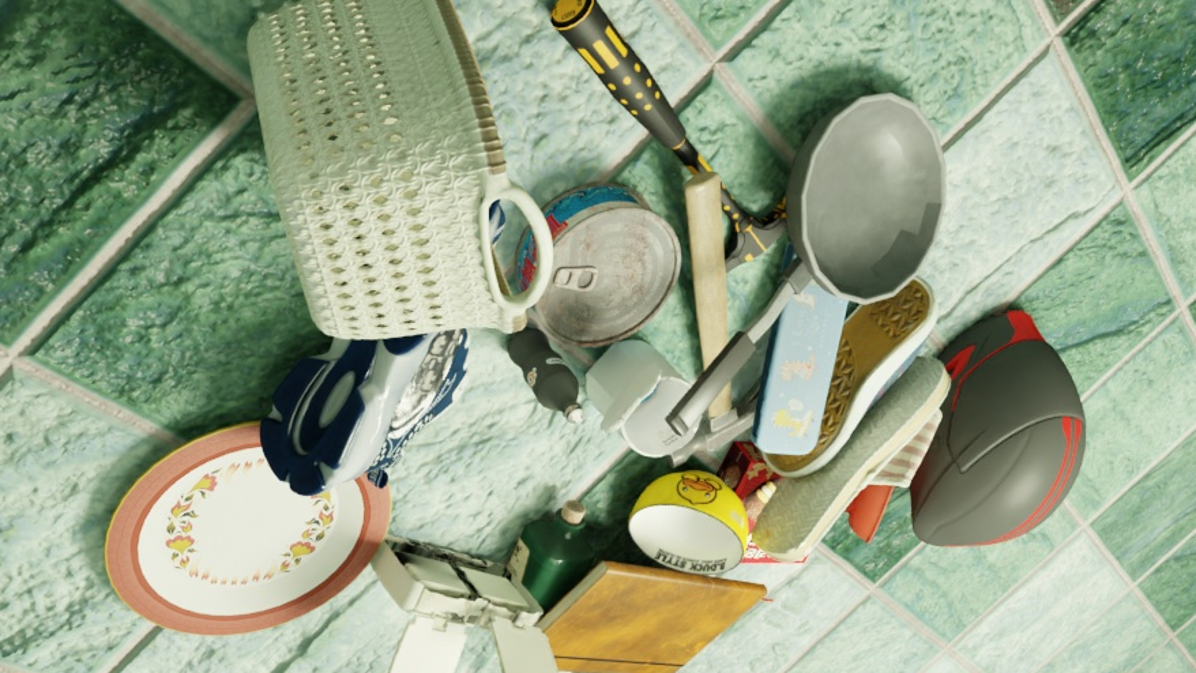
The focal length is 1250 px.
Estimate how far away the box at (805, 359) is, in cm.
114.9
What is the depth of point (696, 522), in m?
1.196
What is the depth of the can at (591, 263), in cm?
101.8
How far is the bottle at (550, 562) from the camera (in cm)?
119.4
